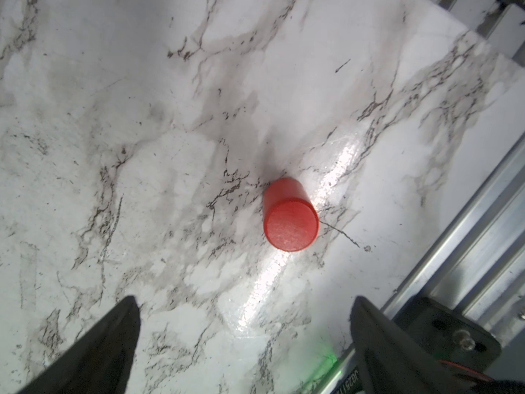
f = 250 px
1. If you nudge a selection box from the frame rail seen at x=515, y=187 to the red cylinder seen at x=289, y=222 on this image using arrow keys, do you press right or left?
left
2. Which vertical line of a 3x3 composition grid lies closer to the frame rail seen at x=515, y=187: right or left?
right
